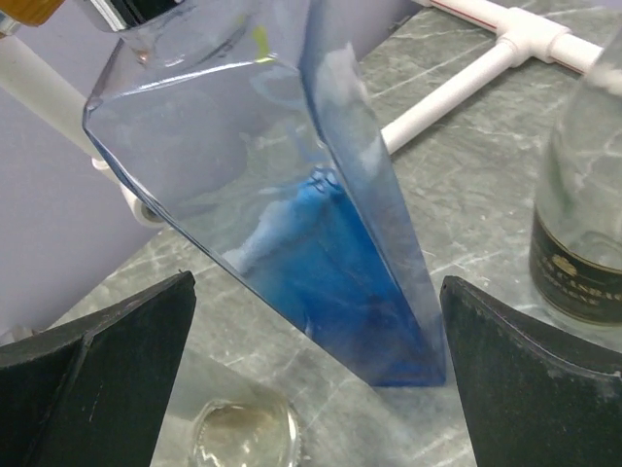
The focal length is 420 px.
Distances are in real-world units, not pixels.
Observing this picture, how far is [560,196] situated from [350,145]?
13.2 centimetres

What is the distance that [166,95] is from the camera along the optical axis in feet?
0.311

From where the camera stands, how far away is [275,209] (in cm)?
12.5

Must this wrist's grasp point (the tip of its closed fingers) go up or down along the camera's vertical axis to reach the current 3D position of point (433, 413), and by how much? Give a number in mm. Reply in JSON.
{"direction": "down", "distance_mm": 109}

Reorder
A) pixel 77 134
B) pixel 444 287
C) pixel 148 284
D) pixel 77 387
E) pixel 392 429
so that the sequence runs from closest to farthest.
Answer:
pixel 77 387, pixel 444 287, pixel 77 134, pixel 392 429, pixel 148 284

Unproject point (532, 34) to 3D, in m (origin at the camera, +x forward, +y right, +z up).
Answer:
(0.394, 0.214, 0.193)

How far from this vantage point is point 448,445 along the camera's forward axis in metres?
0.279

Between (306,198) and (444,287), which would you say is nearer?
(306,198)

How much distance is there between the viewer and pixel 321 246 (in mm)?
141

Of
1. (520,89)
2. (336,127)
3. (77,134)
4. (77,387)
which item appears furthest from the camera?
(520,89)

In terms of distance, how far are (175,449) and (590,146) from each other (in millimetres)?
350

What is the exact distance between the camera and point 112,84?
100 millimetres

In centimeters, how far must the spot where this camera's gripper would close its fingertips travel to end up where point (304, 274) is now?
1.0

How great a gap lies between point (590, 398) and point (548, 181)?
170 millimetres

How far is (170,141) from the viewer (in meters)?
0.105

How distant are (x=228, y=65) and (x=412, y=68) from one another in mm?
436

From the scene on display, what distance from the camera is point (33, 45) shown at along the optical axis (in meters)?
0.345

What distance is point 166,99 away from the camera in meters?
0.096

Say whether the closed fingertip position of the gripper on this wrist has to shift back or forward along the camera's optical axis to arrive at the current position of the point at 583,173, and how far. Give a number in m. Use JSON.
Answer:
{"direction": "forward", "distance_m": 0.028}

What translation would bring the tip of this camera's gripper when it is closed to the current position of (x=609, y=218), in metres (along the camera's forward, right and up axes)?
(0.029, 0.130, 0.025)

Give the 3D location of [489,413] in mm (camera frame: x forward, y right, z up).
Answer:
(102, 44, -45)

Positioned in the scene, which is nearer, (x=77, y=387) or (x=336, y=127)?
(x=77, y=387)

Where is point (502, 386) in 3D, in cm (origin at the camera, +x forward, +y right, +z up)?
(9.3, 4.4, -3.5)

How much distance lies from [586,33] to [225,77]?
0.467 meters

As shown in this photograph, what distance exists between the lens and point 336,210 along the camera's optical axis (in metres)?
0.124

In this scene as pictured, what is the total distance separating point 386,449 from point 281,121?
269mm

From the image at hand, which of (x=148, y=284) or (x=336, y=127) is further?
(x=148, y=284)
